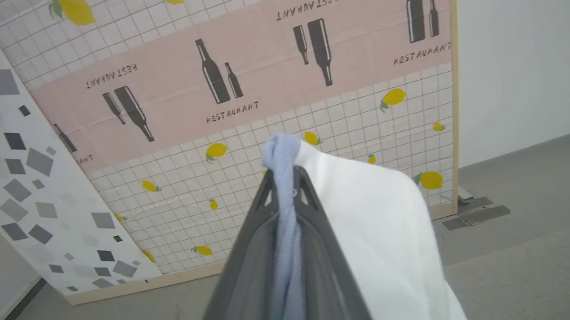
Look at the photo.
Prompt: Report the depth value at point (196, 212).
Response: 90.7 centimeters

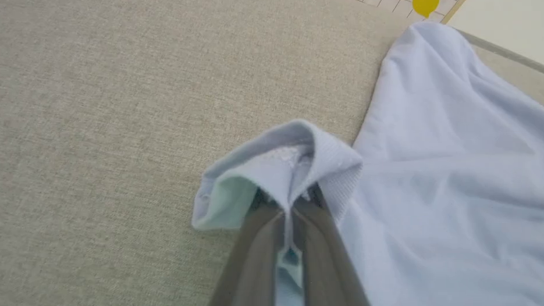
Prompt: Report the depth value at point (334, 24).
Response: 30.1 centimeters

